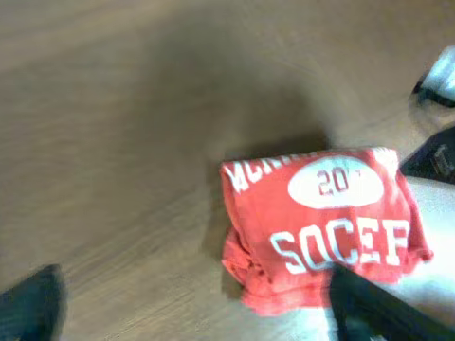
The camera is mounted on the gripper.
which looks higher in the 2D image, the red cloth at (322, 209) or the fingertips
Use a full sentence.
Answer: In the 2D image, the red cloth at (322, 209) appears higher than the fingertips.
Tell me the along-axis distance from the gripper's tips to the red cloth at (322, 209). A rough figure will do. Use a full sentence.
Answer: For the fingertips to be even with the red cloth, the arm must advance 0.23 m.
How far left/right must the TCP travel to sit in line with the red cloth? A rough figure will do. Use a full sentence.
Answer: With respect to the gripper tips, the lateral displacement of the red cloth is 0.15 m right.
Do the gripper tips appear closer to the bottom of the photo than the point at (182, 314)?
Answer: No.
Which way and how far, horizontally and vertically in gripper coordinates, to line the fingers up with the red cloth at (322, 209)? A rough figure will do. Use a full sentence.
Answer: The sideways and vertical offset from the gripper's axis to the red cloth at (322, 209) is 0.15 m right and 0.13 m down.
